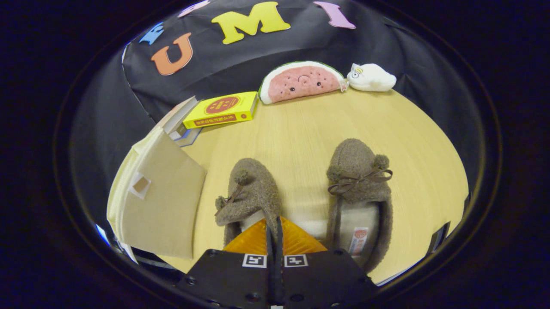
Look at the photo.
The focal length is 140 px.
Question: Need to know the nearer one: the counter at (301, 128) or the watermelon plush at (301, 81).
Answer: The counter is the nearer one.

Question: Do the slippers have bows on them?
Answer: Yes, they have bows.

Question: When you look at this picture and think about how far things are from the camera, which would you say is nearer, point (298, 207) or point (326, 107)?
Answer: Going with point (298, 207).

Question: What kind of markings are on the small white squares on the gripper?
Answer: Black, code-like marker patterns

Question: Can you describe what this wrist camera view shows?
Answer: A wide, round view shows a light wooden surface with a pair of brown slippers, a plush shaped like a watermelon slice, a small white toy, a yellow box-like item and a pale upright object. Behind them is black cloth with colourful letters on it. The gripper's orange fingers are at the bottom.

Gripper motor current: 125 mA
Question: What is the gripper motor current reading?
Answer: 125 mA

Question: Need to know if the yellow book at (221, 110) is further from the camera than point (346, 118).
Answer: yes

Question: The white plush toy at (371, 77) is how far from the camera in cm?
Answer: Roughly 30.8 cm.

